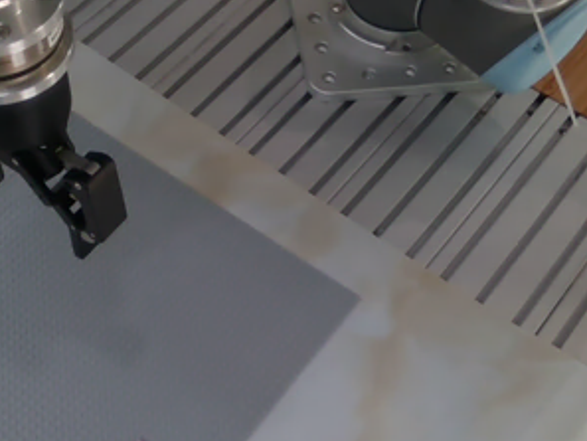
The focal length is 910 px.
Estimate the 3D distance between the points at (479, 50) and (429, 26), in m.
0.064
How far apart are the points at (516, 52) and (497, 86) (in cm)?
5.0
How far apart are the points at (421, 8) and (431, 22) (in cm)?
1.7
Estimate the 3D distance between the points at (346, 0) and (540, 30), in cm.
24.5
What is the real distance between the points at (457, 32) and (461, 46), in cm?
1.5
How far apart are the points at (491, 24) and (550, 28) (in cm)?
5.3
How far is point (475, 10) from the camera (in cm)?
85.8
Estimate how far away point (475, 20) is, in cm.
86.6
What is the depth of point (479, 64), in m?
0.901
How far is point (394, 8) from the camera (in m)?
0.963
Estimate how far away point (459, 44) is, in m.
0.907
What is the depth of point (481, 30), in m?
0.870
